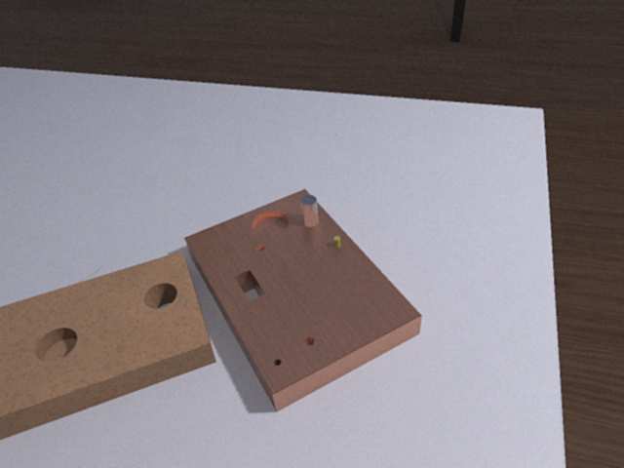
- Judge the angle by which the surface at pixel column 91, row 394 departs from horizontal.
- 90°
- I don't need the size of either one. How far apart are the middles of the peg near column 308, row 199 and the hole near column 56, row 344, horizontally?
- 17.4 cm
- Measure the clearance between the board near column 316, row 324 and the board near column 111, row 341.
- 0.5 cm
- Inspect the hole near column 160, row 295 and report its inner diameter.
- 2.0 cm
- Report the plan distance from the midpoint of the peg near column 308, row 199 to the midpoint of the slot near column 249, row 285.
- 6.7 cm
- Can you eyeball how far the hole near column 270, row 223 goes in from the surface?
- 0.4 cm
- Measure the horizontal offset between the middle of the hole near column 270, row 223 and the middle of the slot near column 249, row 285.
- 5.6 cm
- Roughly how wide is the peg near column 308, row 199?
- 1.1 cm
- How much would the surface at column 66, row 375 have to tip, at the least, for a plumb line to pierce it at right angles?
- 0°
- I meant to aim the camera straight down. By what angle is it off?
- 47°
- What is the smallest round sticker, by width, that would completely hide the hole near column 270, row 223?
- 2.5 cm
